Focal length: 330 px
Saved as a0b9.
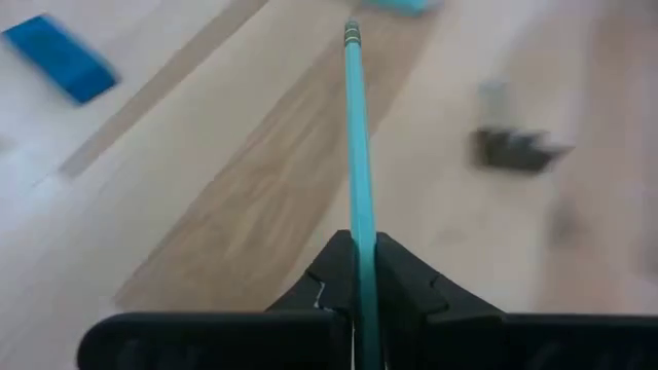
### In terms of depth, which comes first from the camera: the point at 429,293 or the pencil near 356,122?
Going with the point at 429,293.

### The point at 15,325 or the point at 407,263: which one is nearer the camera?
It looks like the point at 407,263 is nearer.

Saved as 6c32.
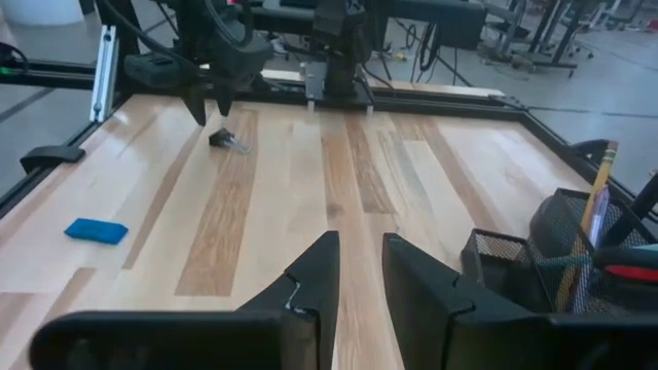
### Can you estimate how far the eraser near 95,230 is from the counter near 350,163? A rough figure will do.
Roughly 302 mm.

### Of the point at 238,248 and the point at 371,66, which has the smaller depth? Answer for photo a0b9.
Going with the point at 238,248.

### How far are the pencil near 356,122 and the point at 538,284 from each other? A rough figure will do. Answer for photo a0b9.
approx 99 mm

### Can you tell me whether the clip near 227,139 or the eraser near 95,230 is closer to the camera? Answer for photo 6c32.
The eraser is closest.

